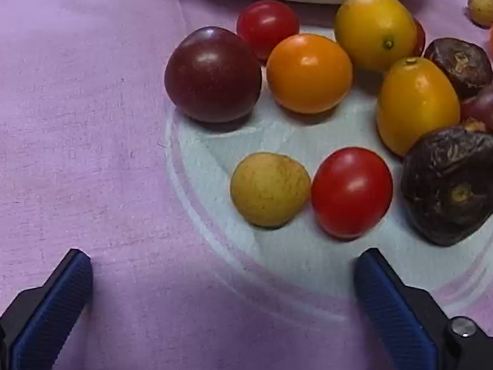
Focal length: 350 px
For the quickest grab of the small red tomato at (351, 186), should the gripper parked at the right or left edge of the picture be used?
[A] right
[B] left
A
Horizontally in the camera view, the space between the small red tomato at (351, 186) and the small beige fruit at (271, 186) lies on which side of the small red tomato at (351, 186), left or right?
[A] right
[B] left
B
